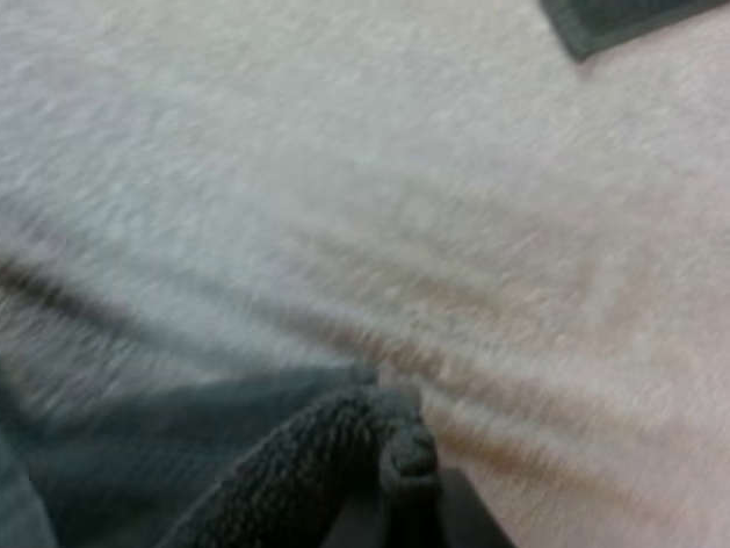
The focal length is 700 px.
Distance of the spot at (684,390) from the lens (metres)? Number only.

0.376

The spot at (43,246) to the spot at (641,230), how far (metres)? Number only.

0.308

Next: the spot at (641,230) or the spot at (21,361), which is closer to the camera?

spot at (21,361)

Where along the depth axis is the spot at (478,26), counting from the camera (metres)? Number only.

0.390

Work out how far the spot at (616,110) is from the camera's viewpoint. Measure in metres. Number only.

0.393

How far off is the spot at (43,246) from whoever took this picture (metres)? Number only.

0.346

